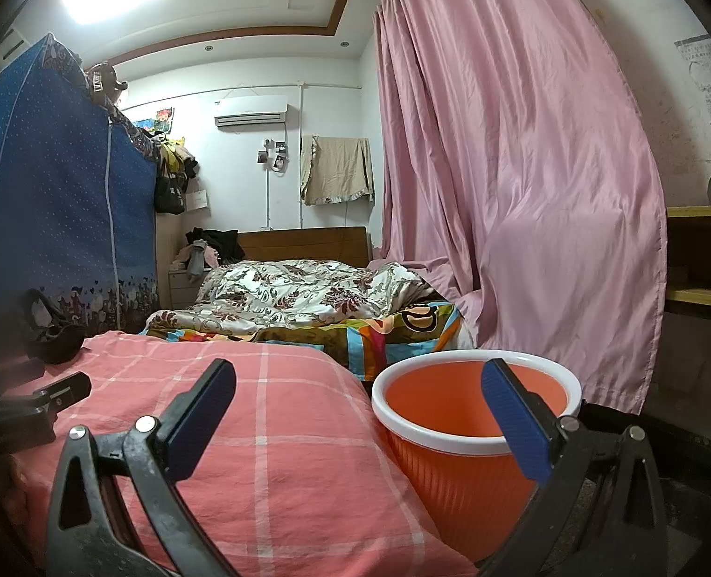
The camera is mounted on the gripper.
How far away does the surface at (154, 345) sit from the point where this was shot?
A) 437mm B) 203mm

A

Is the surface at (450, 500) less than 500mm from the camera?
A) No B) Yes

B

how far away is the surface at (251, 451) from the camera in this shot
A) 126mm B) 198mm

B

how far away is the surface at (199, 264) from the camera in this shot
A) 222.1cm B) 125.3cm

A

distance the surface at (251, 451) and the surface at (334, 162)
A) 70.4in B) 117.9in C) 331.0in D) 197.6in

B

